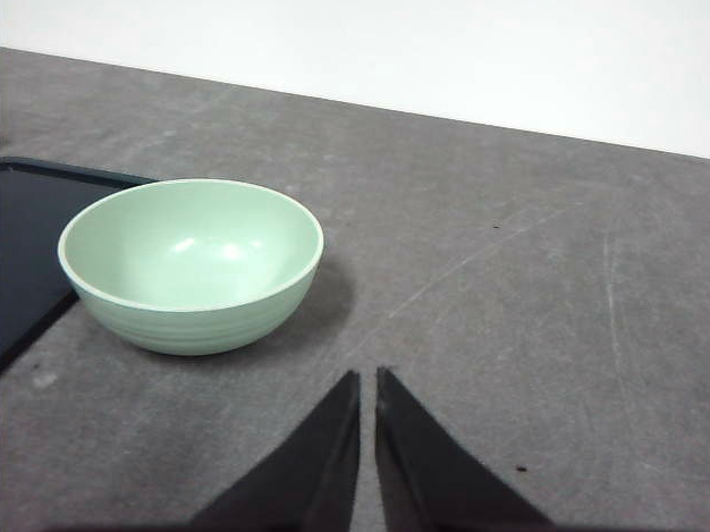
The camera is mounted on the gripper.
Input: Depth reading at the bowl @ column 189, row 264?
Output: approx. 35.1 cm
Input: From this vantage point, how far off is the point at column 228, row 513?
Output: approx. 7.0 cm
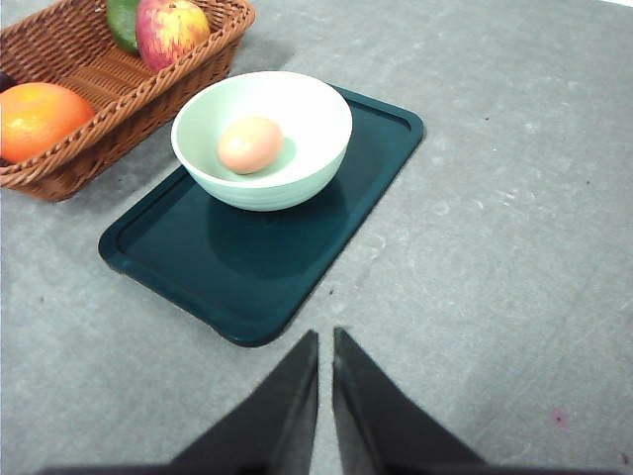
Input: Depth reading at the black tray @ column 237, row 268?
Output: approx. 32.8 cm
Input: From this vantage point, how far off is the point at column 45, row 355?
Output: approx. 29.4 cm
